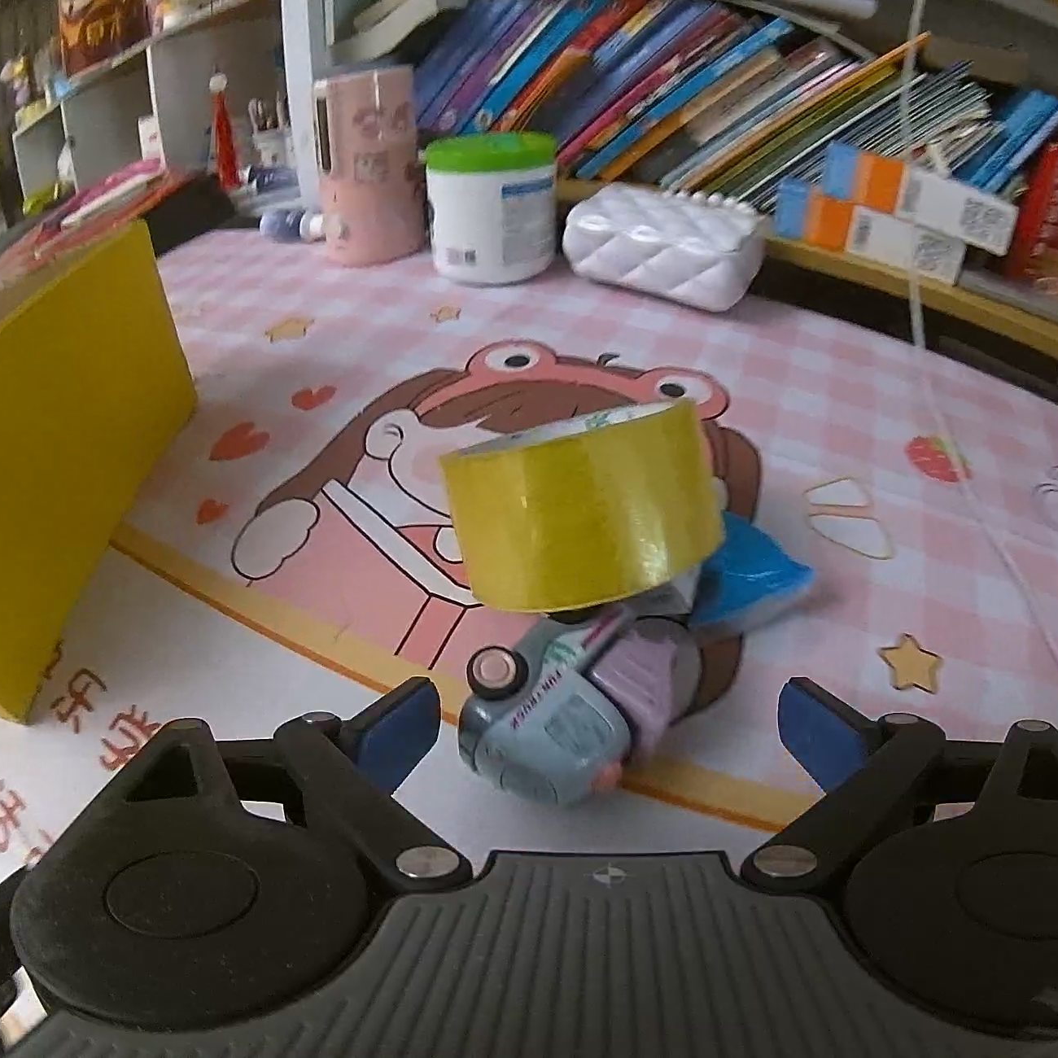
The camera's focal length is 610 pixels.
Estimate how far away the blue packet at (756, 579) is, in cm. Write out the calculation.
Actual size: about 3.6 cm
Opposite edges: (734, 634), (773, 538)
Size in pixels = sqrt((773 - 734)^2 + (634 - 538)^2) = 104 px
Distance from the camera = focal length * actual size / size in pixels = 610 * 3.6 / 104 = 21.1 cm
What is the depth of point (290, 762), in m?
0.073
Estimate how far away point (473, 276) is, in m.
0.379
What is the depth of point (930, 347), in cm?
38.8
